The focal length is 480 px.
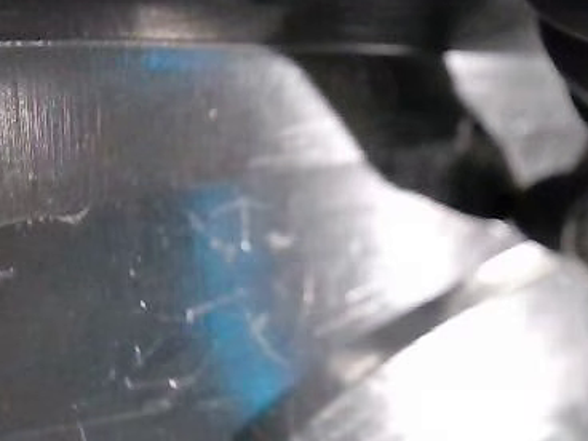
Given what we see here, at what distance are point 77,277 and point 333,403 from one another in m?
0.054

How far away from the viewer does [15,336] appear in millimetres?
79

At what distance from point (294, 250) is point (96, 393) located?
41 mm

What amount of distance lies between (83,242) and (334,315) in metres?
0.047

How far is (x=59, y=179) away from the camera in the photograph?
8.0 centimetres

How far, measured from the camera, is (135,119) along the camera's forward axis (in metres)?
0.083

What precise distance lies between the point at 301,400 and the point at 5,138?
6.8 centimetres

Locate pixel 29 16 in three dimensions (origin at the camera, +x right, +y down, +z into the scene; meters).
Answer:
(-0.037, -0.029, 0.075)

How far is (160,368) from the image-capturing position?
0.285 ft

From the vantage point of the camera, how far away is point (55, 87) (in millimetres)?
79

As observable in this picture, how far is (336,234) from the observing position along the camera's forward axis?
0.097 meters

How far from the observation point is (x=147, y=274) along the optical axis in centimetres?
8.5

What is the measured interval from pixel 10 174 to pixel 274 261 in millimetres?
43

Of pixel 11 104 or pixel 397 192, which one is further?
pixel 397 192

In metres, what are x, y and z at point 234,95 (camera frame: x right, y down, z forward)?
(-0.010, -0.022, 0.088)

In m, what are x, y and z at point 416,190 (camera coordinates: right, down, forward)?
(0.027, -0.007, 0.102)

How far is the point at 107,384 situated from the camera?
3.31 inches

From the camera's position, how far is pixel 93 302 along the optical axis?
8.3 cm
